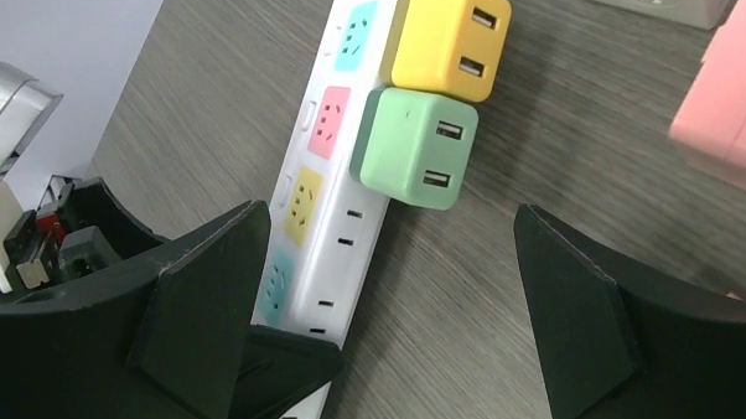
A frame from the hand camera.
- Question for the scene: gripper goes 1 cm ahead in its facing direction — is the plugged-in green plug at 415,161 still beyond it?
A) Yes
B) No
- A)
